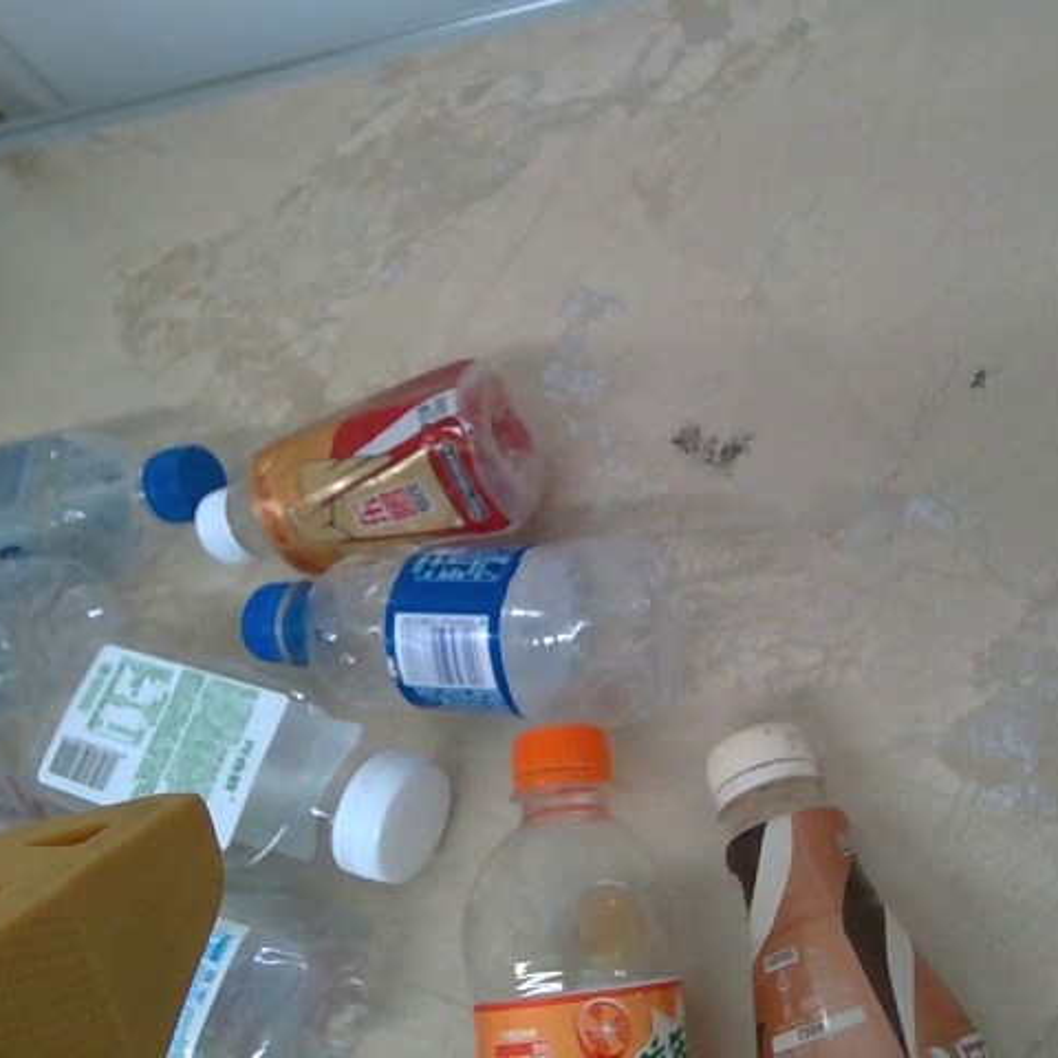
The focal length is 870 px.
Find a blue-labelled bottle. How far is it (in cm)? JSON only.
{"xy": [554, 629], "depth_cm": 26.0}
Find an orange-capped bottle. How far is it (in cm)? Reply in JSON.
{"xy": [569, 937], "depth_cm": 22.9}
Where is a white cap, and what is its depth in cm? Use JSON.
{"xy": [393, 810], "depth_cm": 27.1}
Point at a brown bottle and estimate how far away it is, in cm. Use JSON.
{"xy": [843, 986], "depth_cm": 20.6}
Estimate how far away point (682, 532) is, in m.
0.322
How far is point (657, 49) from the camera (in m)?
0.431
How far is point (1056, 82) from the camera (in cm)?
35.3
